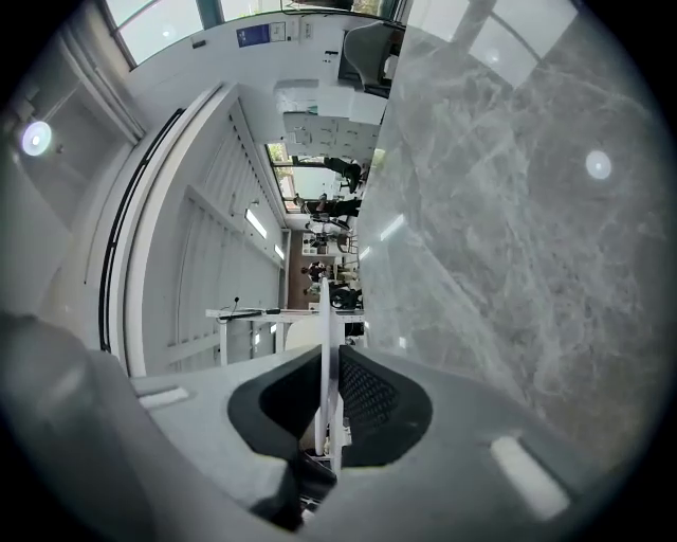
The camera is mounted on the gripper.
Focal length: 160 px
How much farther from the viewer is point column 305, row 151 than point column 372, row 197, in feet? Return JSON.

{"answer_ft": 7.3}

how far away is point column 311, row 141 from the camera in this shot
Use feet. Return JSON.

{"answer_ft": 8.0}

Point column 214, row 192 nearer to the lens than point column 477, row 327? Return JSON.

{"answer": false}

